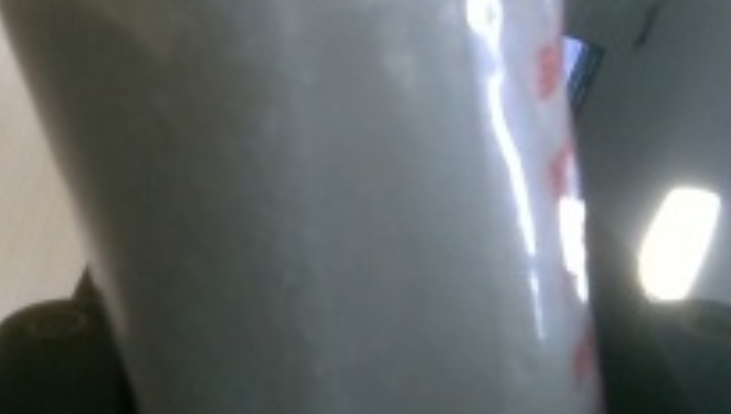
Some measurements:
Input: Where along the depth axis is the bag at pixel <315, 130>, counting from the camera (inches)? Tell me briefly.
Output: The bag at pixel <315, 130> sits 2.4 in from the camera.
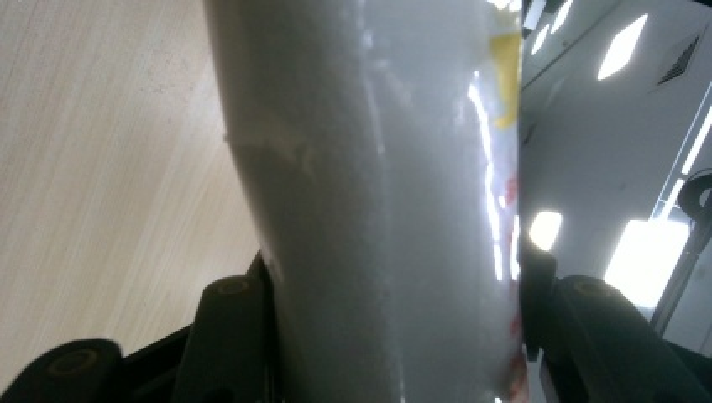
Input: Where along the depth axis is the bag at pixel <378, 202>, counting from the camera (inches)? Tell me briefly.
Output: The bag at pixel <378, 202> sits 2.3 in from the camera.
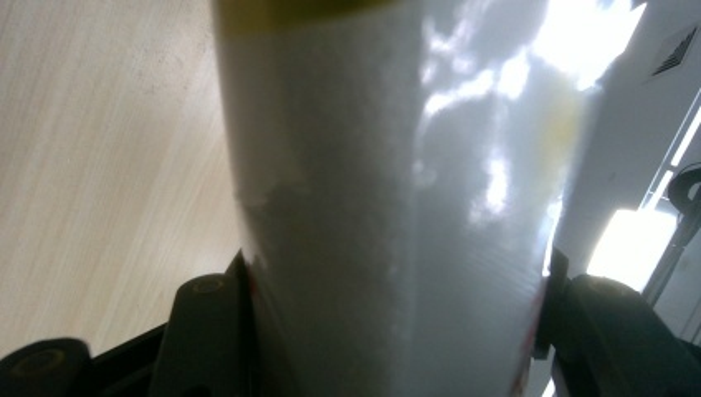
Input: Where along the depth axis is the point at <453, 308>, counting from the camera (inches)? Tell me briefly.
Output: The point at <453, 308> sits 2.6 in from the camera.
